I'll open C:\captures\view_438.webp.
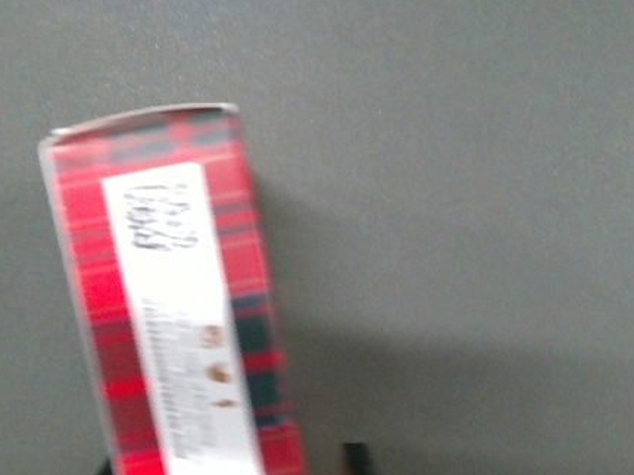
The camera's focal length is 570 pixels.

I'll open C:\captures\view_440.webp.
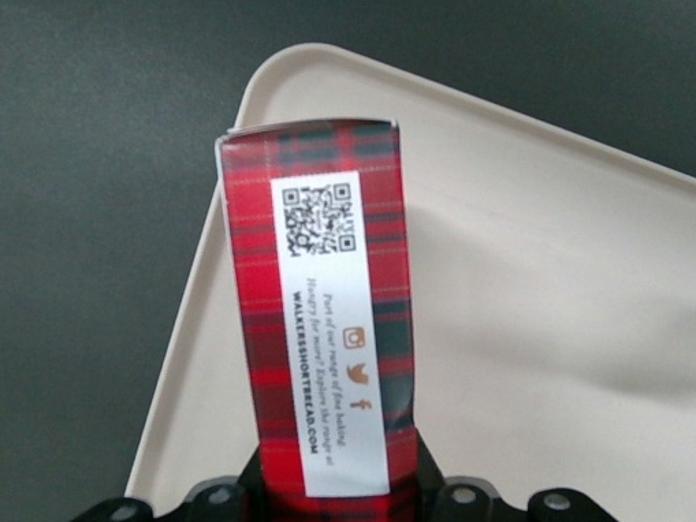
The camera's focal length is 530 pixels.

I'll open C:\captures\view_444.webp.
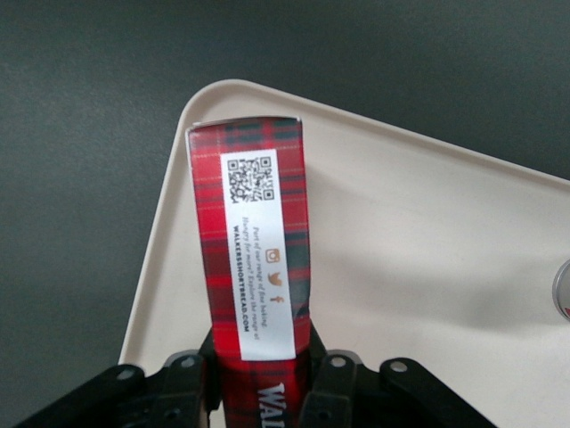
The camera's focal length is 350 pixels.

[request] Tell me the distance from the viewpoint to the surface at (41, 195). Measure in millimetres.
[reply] 210 millimeters, roughly.
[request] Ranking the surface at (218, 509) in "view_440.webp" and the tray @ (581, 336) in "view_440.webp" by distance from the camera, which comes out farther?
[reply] The tray @ (581, 336) in "view_440.webp" is further.
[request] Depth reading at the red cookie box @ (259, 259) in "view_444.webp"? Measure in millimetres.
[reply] The red cookie box @ (259, 259) in "view_444.webp" sits about 113 millimeters away.
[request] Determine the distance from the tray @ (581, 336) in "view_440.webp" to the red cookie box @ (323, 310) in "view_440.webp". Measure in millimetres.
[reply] Around 205 millimeters.
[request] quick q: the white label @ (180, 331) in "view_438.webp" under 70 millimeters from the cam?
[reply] No.
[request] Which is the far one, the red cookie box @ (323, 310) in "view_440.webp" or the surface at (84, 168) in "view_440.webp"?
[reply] The surface at (84, 168) in "view_440.webp" is further away.
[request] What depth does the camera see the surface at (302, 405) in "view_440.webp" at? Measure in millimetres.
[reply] Around 123 millimeters.
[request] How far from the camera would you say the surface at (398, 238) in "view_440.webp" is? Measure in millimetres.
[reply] 110 millimeters from the camera.
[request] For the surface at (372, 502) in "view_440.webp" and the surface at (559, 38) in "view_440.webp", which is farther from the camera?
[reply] The surface at (559, 38) in "view_440.webp" is the more distant one.
